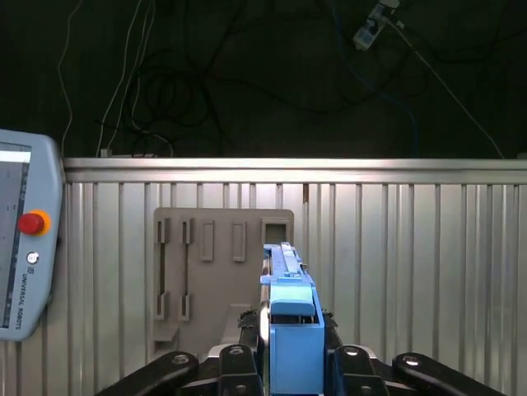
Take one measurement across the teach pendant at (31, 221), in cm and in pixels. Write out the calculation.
True span ~ 28.3 cm
Edge pixels: (31, 134), (31, 333)
Apparent span = 333 - 134 = 199 px
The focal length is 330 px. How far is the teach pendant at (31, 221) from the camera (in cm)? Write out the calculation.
Distance = focal length * true span / apparent span = 330 * 28.3 / 199 = 46.9 cm
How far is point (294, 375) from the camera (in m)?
0.120
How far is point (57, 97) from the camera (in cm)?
136.2
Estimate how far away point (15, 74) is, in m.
1.369
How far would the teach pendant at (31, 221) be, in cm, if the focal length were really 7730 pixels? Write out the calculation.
Distance = focal length * true span / apparent span = 7730 * 28.3 / 199 = 1099.3 cm
